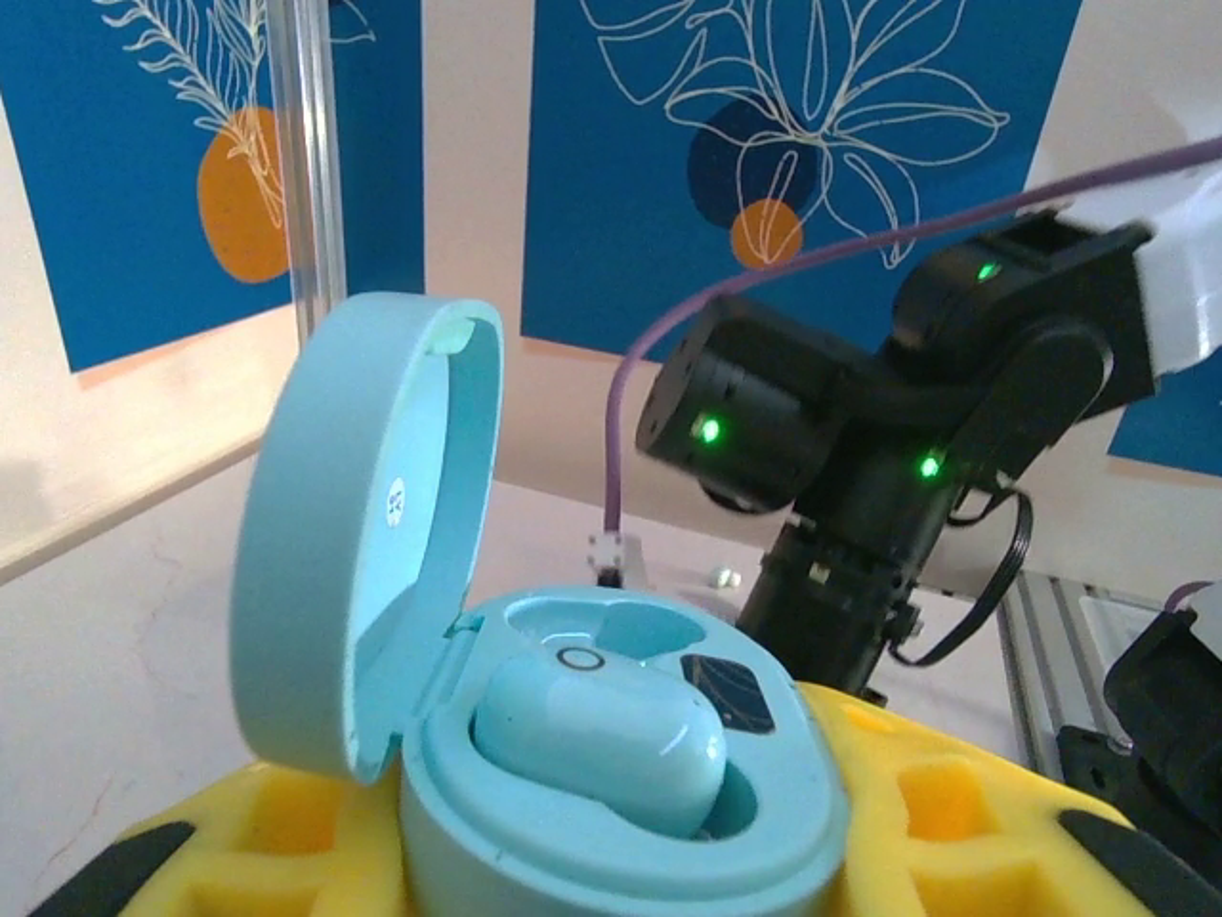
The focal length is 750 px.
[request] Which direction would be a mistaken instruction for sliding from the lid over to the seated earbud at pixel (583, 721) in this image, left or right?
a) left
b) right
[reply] a
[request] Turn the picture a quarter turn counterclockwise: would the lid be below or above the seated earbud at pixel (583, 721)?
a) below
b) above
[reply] a
